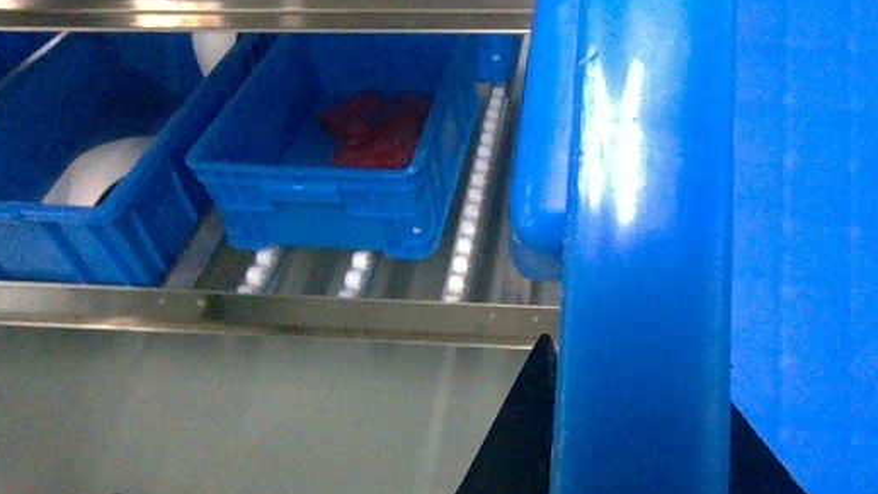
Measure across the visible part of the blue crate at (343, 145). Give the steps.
True span ≈ 36.9 cm
Opposite edges: (198, 144), (467, 147)
Span in the image = √((467 − 198)² + (147 − 144)²) = 269 px
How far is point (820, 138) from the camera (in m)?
0.229
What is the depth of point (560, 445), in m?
0.063
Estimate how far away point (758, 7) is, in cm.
23.7
